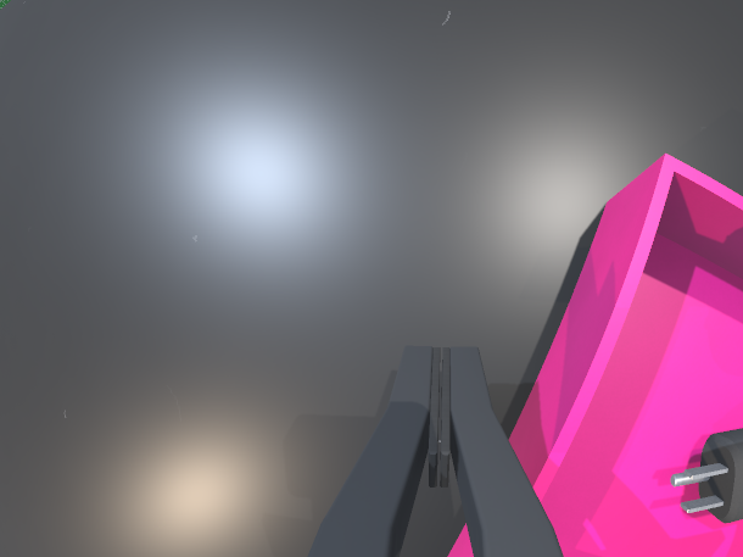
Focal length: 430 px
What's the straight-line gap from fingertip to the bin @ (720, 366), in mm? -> I'd put it at 110 mm.
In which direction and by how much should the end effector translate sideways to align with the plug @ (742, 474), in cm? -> Just about 10.0 cm right.
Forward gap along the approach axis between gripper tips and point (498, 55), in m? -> 0.091 m ahead.
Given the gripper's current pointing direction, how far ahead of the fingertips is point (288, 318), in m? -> That'd be 0.039 m.
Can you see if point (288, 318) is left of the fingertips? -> yep
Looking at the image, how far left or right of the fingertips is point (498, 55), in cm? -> Estimate: 2.2 cm right.
